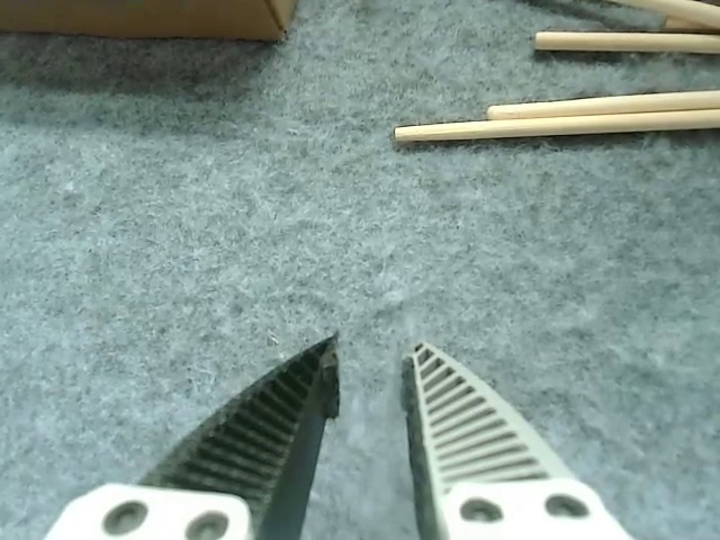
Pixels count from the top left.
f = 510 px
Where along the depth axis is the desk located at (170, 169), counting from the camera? The range from the camera to the desk located at (170, 169) is 0.187 meters.
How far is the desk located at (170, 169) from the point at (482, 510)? Straight-line distance, the desk located at (170, 169) to the point at (482, 510): 0.162 meters.
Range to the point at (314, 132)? The point at (314, 132) has a depth from the camera of 0.181 meters.
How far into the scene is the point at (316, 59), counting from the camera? The camera sees the point at (316, 59) at a depth of 0.189 meters.
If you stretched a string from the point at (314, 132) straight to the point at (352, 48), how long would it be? The distance from the point at (314, 132) to the point at (352, 48) is 0.036 meters.
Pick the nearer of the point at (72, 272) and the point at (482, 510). Between the point at (72, 272) and the point at (482, 510), the one that comes first in depth is the point at (482, 510).
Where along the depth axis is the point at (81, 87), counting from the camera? The range from the camera to the point at (81, 87) is 0.205 meters.
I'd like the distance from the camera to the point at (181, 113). Looking through the camera, the point at (181, 113) is about 0.193 meters away.
